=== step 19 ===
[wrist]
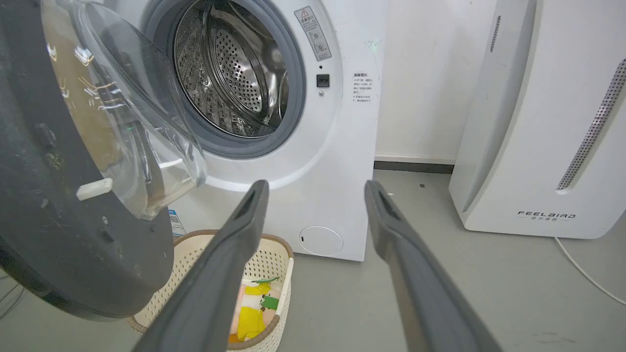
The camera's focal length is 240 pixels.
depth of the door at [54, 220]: 14 centimeters.
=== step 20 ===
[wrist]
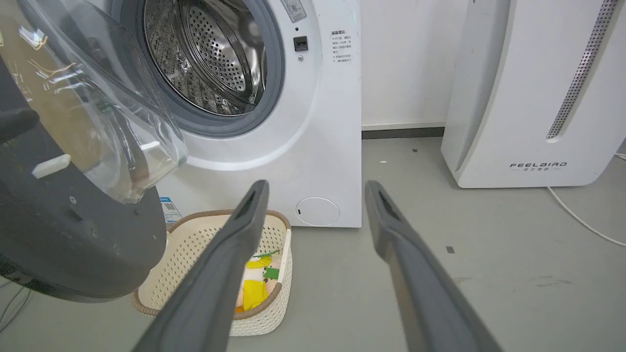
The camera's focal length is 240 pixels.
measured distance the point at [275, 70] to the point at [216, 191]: 35 centimeters.
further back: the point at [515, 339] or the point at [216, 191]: The point at [216, 191].
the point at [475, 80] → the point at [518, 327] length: 54 centimeters.
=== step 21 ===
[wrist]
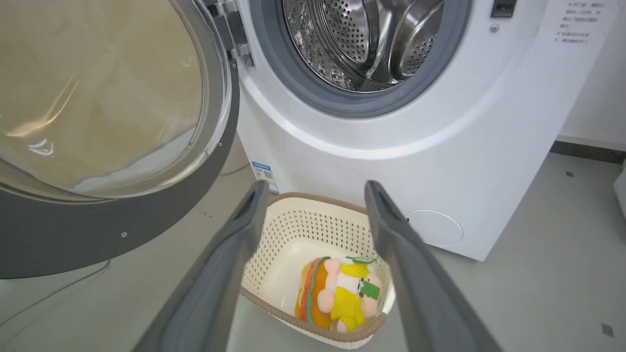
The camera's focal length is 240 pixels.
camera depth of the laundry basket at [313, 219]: 57 centimeters.
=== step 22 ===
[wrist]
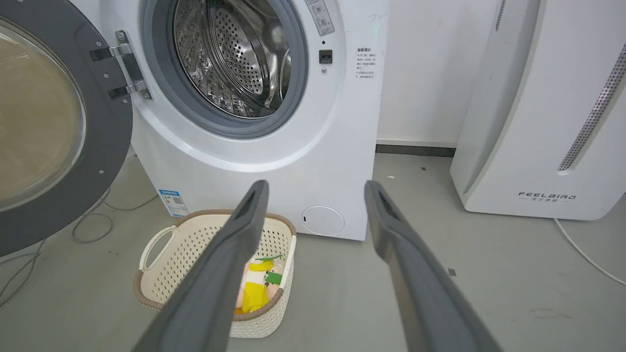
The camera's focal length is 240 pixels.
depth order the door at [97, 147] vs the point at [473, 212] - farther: The point at [473, 212].
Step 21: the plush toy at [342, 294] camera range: 41 centimeters.
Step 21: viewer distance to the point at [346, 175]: 52 centimeters.
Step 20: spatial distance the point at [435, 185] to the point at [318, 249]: 44 centimeters.
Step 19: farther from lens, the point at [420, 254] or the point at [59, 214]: The point at [59, 214].
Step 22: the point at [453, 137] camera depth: 93 centimeters.
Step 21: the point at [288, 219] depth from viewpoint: 58 centimeters.
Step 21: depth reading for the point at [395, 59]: 69 centimeters.
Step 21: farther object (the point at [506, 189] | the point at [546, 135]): The point at [506, 189].
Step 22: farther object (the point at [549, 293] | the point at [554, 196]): The point at [554, 196].
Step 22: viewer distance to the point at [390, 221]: 9 centimeters.
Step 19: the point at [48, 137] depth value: 14 centimeters.
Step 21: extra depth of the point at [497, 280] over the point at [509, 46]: 21 centimeters.
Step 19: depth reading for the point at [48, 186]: 14 centimeters.
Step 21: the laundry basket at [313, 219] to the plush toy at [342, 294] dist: 19 centimeters.
